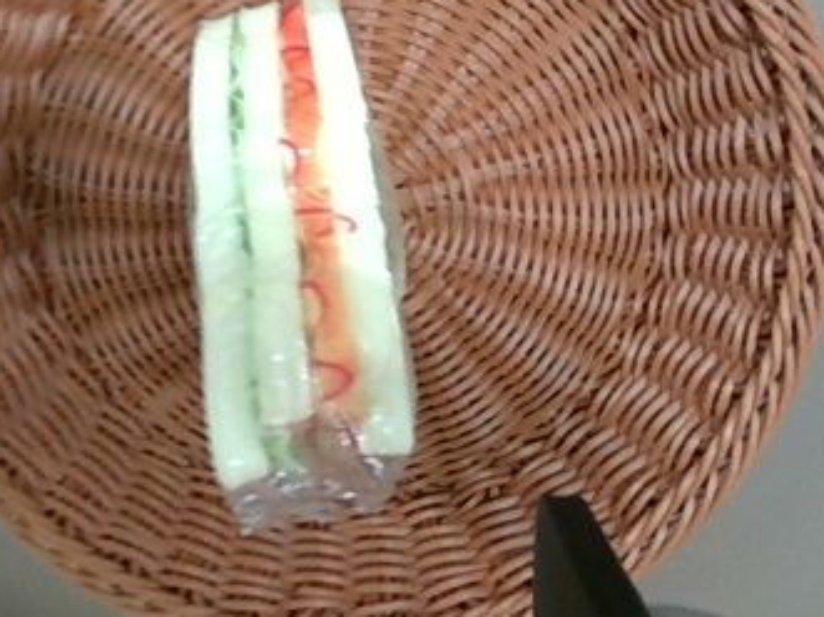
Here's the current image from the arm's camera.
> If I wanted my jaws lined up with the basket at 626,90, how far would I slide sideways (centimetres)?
Around 11 cm right.
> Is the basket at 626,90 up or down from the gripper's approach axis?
Move the gripper up.
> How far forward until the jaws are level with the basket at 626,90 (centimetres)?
Roughly 17 cm ahead of the tips.
